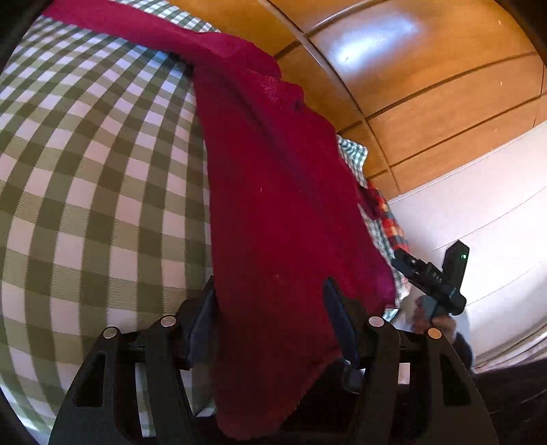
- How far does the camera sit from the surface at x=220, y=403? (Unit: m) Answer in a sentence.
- I'd say 0.091 m.
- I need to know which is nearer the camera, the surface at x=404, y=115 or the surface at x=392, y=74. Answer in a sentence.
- I'd say the surface at x=392, y=74.
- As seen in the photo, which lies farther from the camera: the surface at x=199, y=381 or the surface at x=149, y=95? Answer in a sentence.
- The surface at x=149, y=95 is more distant.
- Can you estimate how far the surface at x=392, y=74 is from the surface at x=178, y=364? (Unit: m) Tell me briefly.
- 0.821 m
